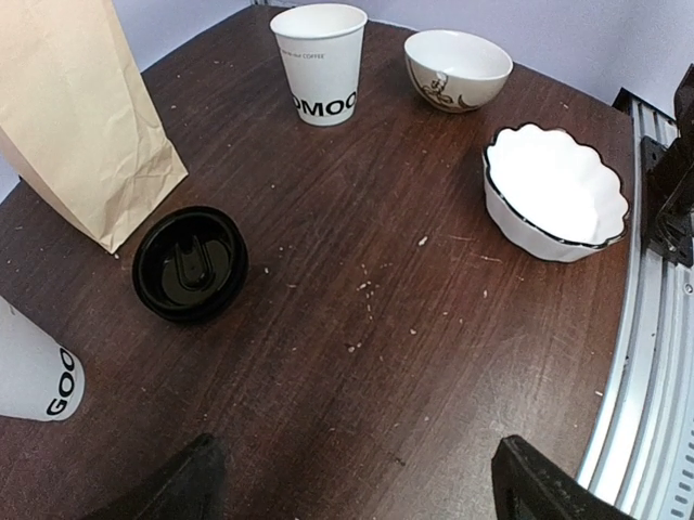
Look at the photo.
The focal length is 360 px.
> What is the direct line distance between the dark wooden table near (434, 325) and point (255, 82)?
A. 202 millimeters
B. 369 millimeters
B
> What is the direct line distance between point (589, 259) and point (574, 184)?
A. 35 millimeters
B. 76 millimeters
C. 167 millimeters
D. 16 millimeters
B
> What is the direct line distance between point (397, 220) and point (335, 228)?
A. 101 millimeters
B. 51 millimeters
B
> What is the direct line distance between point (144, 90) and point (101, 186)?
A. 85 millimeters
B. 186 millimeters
A
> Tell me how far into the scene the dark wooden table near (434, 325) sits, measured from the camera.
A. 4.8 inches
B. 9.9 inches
B
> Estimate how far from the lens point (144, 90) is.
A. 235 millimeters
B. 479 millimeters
A
